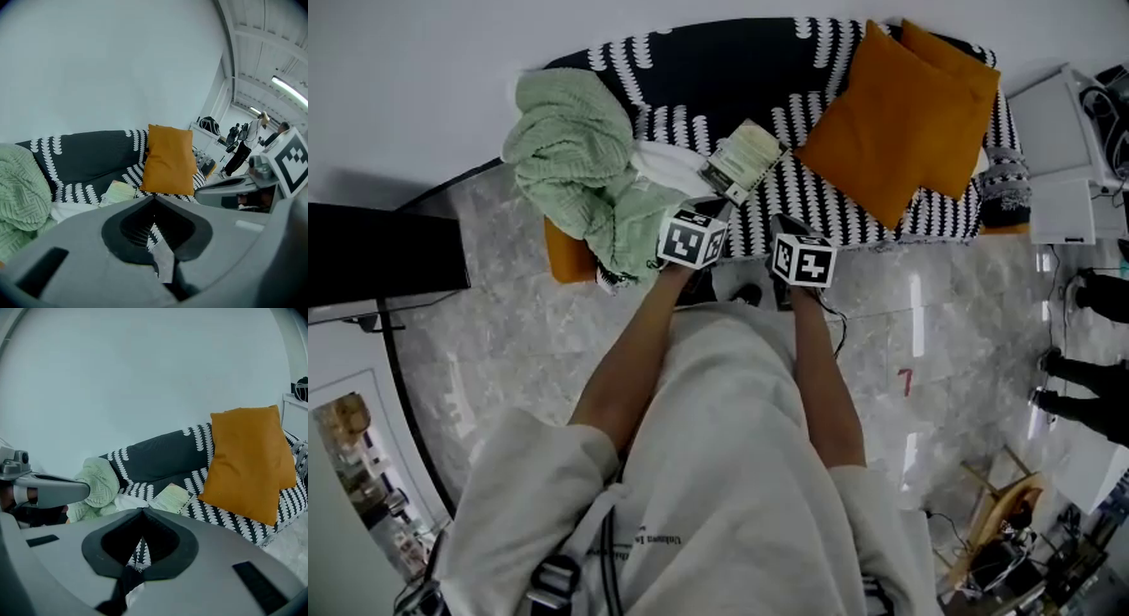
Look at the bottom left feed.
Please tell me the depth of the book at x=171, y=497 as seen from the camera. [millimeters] It's 526 millimeters away.
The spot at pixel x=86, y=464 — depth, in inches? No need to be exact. Maybe 25 inches.
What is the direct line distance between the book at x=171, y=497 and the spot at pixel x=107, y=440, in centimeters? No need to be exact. Roughly 62 centimeters in a straight line.
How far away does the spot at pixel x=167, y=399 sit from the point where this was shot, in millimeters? It's roughly 553 millimeters from the lens.
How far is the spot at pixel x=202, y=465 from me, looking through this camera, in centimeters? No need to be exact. Close to 69 centimeters.
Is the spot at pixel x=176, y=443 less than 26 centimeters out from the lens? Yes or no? no
